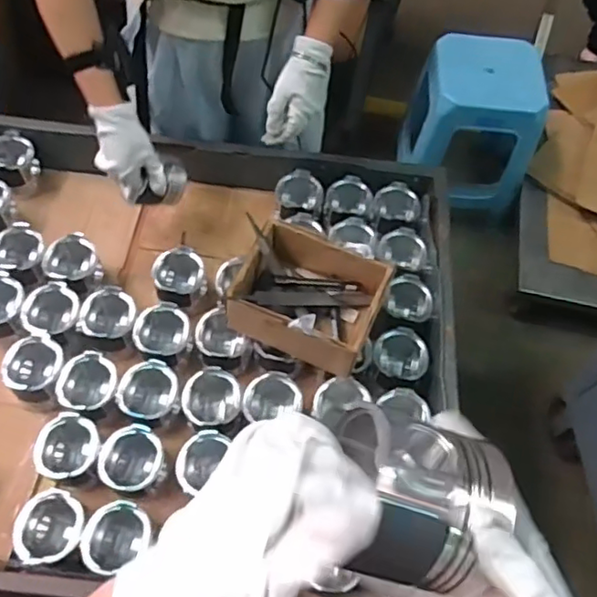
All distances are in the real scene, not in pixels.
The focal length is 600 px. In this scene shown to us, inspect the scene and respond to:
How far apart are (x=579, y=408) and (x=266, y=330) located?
33.34 inches

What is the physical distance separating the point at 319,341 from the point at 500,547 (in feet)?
1.722

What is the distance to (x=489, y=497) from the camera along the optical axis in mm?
291

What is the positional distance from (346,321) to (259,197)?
350mm

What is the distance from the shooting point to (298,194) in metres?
1.044

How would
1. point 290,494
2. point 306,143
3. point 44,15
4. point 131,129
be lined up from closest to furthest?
point 290,494 → point 44,15 → point 131,129 → point 306,143

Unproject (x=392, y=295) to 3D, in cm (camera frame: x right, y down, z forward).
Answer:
(14.9, -0.5, 93.9)

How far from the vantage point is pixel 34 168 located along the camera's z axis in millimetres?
1045

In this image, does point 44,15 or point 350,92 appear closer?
point 44,15

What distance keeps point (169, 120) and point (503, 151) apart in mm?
1199

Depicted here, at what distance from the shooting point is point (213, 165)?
104.5 centimetres

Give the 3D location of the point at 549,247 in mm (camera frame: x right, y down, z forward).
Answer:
(662, -134, 1571)

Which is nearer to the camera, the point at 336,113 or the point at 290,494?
the point at 290,494

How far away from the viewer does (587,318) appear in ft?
5.122

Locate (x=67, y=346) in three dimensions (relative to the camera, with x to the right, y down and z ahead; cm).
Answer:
(-34.6, 7.2, 89.8)

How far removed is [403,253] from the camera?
984 mm

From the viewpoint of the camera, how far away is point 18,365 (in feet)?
2.793

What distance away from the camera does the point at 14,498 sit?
0.832 m

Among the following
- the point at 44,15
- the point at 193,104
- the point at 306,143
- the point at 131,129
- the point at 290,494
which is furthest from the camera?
the point at 306,143

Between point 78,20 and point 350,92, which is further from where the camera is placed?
point 350,92

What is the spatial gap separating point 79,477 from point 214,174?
0.543m

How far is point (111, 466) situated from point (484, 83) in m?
1.311

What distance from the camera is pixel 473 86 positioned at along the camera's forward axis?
60.67 inches
